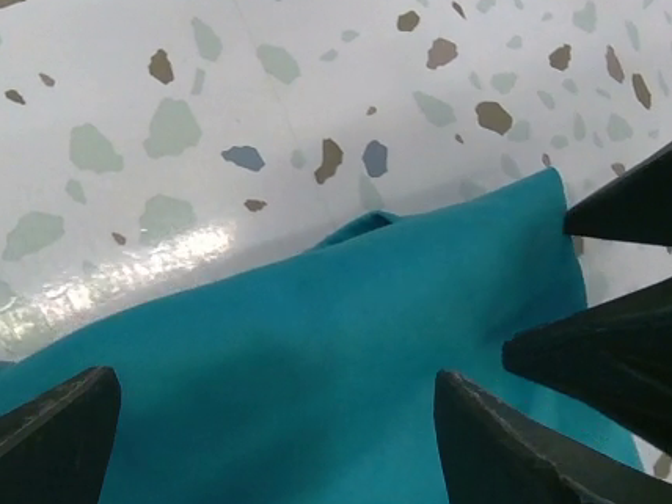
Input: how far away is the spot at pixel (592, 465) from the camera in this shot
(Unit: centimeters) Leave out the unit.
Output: 8.8
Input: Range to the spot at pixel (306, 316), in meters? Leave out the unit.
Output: 0.183
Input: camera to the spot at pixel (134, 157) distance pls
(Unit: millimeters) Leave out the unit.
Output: 206
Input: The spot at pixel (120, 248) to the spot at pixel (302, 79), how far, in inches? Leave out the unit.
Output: 3.9
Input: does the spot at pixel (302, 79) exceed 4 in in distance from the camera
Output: Yes.
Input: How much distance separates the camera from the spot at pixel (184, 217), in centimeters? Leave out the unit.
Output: 21.1
